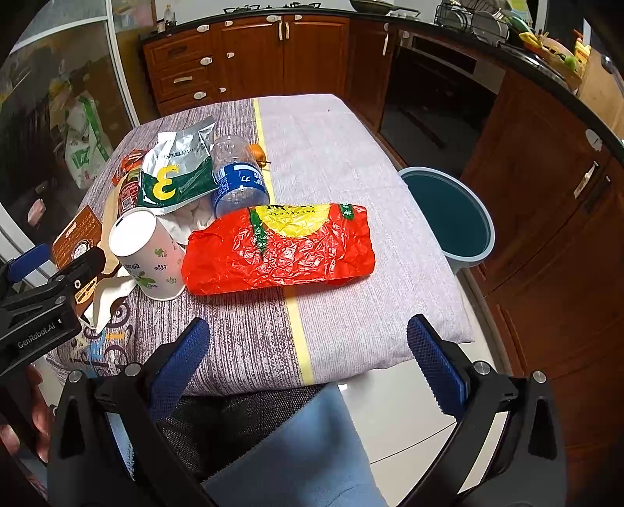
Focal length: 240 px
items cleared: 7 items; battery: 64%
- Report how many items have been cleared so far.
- 7 items
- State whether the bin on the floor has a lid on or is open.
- The bin is open at the top.
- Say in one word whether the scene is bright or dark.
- Bright
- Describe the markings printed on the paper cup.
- small green leaf-like prints
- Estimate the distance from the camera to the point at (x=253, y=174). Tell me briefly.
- Close to 24.7 cm.
